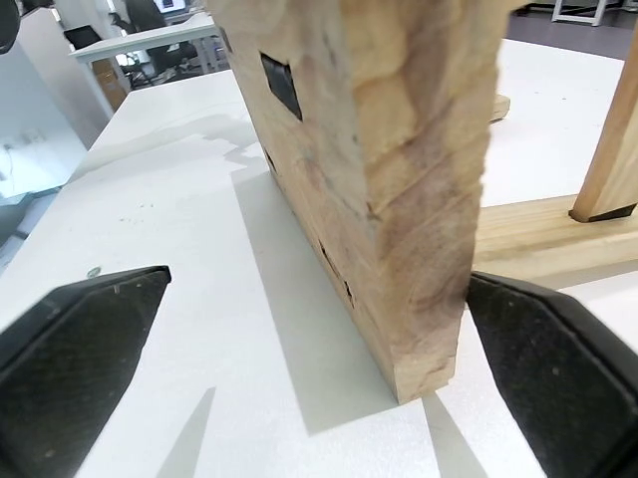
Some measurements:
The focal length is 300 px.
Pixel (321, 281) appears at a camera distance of 17.4 cm.
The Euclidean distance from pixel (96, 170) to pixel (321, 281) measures 33.6 cm.
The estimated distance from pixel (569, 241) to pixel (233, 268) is 17.8 cm.
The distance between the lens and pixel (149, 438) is 12.4 cm.
